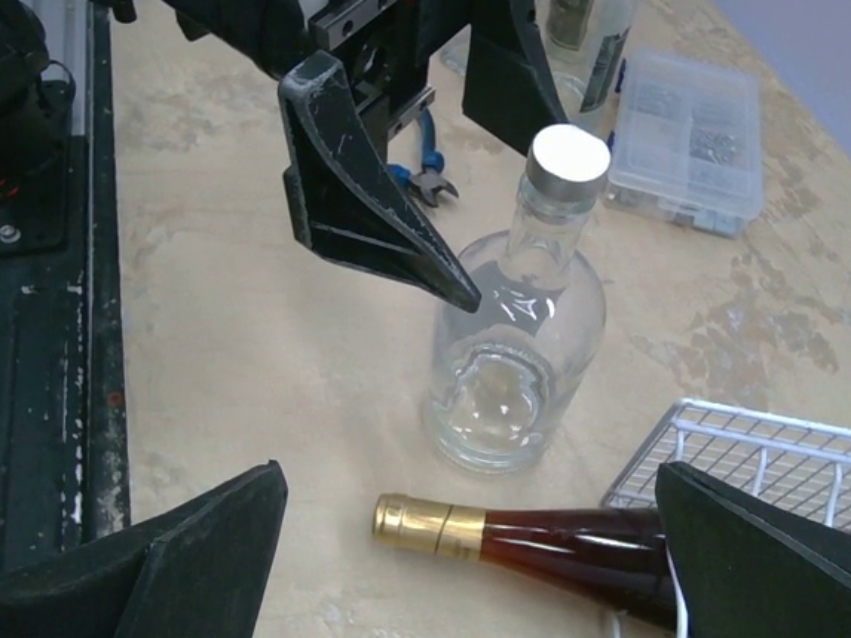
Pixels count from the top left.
- Ignoring the half of the frame that the wine bottle near column 593, row 551 is in, which half remains to look at, left or right? Format: JSON
- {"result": "left"}
- Suppose a leash fixed at the camera lets a toy go as far as the pliers near column 424, row 183 at most. Could the toy get to the wine bottle near column 593, row 551? Format: JSON
- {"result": "yes"}
- Numbering them 1 and 2 from the left in this photo, which gets number 1, the wine bottle near column 593, row 551 or the pliers near column 424, row 183? Format: JSON
- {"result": "the pliers"}
- Adding atmospheric haze in post, where far objects fade toward gray, which of the wine bottle near column 593, row 551 or the pliers near column 424, row 183 would fade more toward gray? Format: JSON
- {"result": "the pliers"}
